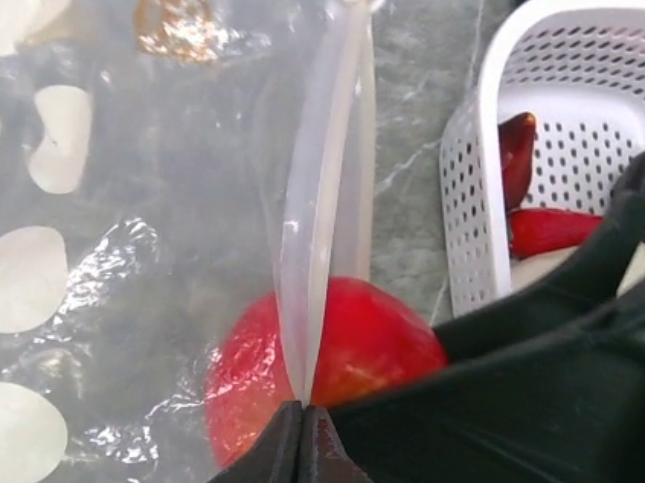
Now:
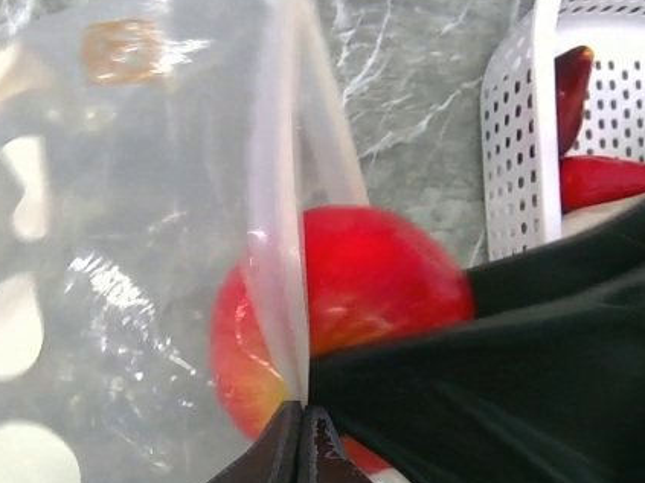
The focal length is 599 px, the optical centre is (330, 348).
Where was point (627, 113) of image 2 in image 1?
[575, 169]
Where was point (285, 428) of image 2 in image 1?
on the gripper
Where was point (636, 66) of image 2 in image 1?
[582, 127]
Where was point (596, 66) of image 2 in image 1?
[545, 128]
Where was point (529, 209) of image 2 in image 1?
[484, 257]
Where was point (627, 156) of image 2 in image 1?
[577, 207]
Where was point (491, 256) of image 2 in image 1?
[454, 300]
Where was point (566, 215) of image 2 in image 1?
[520, 262]
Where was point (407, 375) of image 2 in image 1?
moved
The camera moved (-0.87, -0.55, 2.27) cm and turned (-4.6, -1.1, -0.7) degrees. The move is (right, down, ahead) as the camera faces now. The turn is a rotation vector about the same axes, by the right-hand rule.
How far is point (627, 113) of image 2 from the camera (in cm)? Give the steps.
Match in image 1: (575, 169)
Lens distortion: small
Without the rotation = (575, 169) rotated by (4.6, 1.1, 0.7) degrees = (598, 117)
Shift in x = 598 - 627 = -29 px
Pixels from centre = 598 - 330 = 268 px
Depth = (focal length × move right - pixels from centre × move ahead) / shift = (599 × (-0.87) - 268 × 2.27) / (-29) = (-521.13 - 608.36) / (-29) = -1129.49 / (-29) = 38.9 cm
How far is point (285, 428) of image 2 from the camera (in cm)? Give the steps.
Match in image 1: it moves with the camera, so can't triangulate
Depth by eye ≈ 12.3 cm
